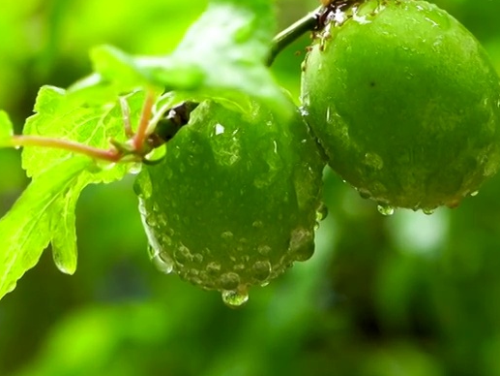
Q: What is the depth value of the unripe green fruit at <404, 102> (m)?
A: 0.248 m
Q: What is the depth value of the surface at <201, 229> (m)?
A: 0.252 m
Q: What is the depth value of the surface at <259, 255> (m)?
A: 0.253 m
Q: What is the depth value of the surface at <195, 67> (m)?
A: 0.219 m
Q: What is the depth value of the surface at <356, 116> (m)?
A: 0.250 m
